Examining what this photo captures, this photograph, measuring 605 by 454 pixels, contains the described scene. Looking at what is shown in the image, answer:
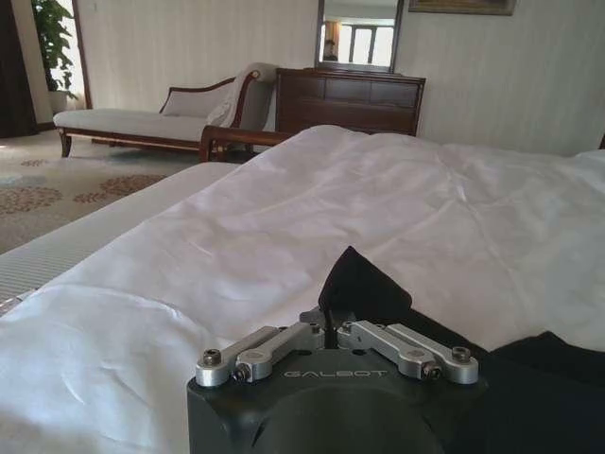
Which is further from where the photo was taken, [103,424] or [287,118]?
[287,118]

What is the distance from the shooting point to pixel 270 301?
14.17 inches

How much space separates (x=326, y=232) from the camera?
0.52 m

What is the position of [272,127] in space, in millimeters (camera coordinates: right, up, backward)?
(-271, 916, -3257)

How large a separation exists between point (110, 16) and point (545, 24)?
3748mm

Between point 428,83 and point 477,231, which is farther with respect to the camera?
point 428,83

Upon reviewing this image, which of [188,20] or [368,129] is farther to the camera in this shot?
[188,20]

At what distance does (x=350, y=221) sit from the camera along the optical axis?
56.8 centimetres

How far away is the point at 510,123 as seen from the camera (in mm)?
3157

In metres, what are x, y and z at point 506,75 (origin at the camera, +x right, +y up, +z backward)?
(1.665, 1.292, -3.043)

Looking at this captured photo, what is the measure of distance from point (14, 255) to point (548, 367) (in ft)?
3.07

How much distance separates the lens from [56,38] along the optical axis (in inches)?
163.79

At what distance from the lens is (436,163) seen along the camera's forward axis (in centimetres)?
102.0

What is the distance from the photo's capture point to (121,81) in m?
3.64

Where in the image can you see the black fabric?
(364, 285)

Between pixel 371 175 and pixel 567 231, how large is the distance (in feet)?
1.30

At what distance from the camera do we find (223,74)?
11.311ft

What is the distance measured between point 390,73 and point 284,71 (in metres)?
0.92
